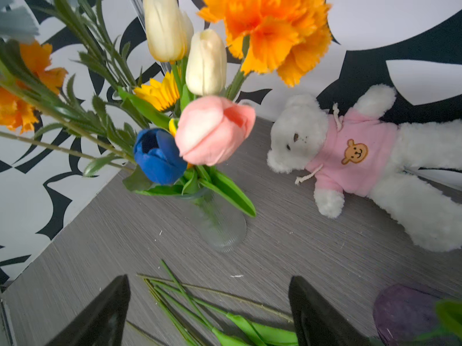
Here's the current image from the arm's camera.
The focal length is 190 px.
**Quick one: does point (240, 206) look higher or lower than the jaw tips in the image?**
higher

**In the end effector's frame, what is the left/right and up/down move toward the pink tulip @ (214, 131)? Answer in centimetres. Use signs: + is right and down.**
[-0.2, -6.4]

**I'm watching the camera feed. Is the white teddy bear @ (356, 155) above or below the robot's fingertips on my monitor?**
above

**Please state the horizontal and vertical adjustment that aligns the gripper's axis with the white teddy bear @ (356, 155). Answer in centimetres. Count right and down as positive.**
[22.3, 2.6]

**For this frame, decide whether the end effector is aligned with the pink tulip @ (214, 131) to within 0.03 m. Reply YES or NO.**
NO

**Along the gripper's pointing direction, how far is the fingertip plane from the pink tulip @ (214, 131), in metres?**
0.028

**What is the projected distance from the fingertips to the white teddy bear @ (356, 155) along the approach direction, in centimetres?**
23.2

